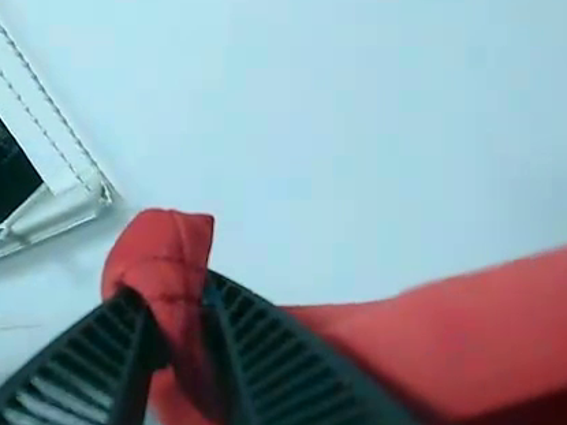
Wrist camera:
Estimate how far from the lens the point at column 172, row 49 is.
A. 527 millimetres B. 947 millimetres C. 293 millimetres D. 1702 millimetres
A.
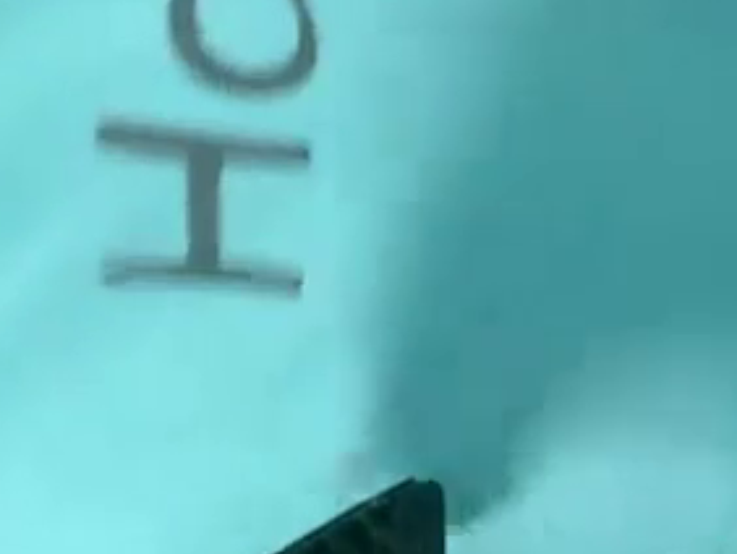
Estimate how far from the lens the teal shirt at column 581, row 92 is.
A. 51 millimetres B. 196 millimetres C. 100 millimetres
C.
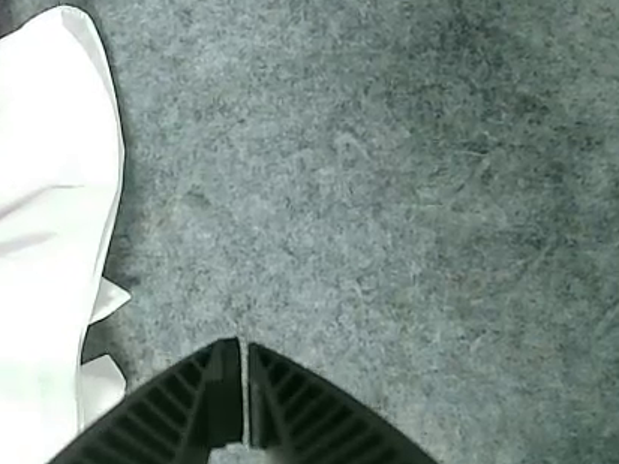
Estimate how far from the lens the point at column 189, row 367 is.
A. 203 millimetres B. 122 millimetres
B.
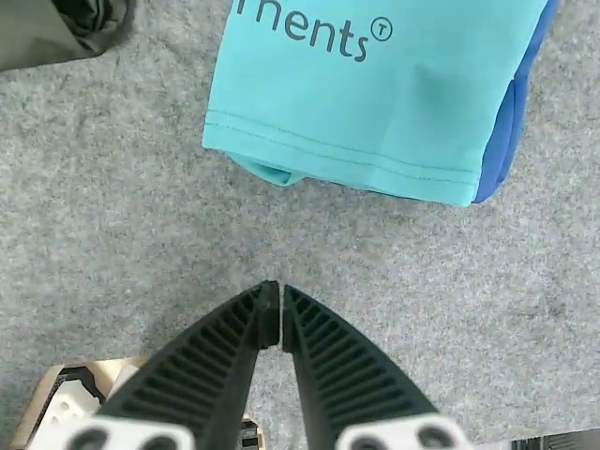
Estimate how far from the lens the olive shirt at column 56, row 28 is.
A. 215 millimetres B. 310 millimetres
A.
